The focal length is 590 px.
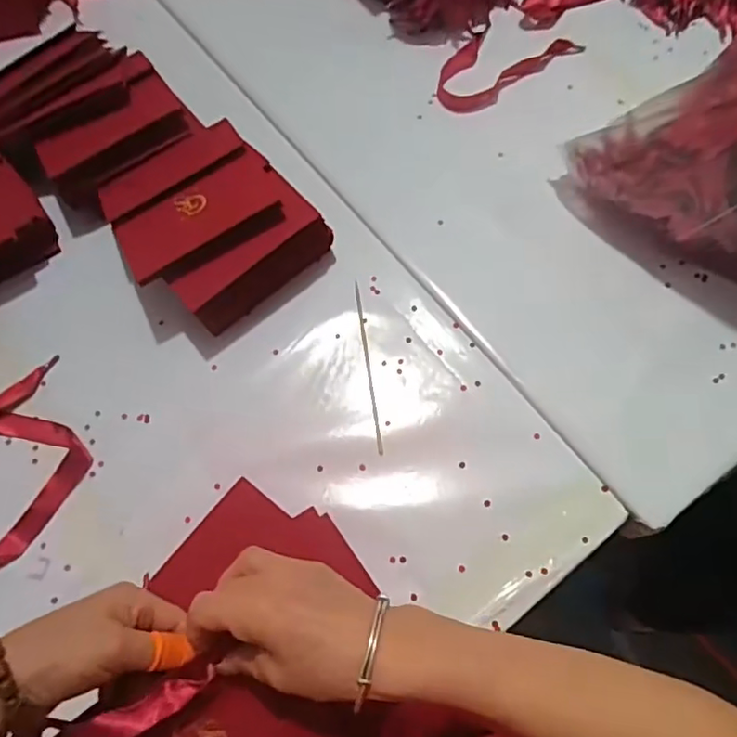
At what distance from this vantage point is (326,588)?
332mm

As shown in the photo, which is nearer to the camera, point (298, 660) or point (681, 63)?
point (298, 660)

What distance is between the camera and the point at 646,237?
563mm

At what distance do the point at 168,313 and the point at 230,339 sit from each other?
0.229 ft

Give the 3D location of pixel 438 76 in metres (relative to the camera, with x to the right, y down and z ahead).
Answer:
(0.075, -0.314, 0.636)

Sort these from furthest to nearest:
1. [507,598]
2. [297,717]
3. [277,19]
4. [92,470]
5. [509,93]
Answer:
[277,19]
[509,93]
[92,470]
[507,598]
[297,717]

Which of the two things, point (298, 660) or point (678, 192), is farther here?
point (678, 192)

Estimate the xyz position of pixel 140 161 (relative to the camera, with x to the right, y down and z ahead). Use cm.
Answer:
(-22.2, -20.2, 57.5)

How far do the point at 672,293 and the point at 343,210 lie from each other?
1.041ft

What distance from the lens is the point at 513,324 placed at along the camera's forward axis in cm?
53.7

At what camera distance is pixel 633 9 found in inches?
26.51

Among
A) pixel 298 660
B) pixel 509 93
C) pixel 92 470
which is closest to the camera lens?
pixel 298 660

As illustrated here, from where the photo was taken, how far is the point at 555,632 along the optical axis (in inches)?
48.20

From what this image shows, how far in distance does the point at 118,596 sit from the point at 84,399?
0.785ft

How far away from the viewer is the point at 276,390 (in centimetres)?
52.3

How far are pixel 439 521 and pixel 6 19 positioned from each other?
735 mm

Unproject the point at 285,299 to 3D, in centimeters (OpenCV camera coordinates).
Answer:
(-7.9, -6.5, 55.9)

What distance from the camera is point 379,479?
0.491 metres

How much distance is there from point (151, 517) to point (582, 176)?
486mm

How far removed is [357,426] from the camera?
1.670 ft

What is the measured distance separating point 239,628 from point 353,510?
169 mm

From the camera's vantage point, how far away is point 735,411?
49.6 centimetres

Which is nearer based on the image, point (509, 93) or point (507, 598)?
point (507, 598)
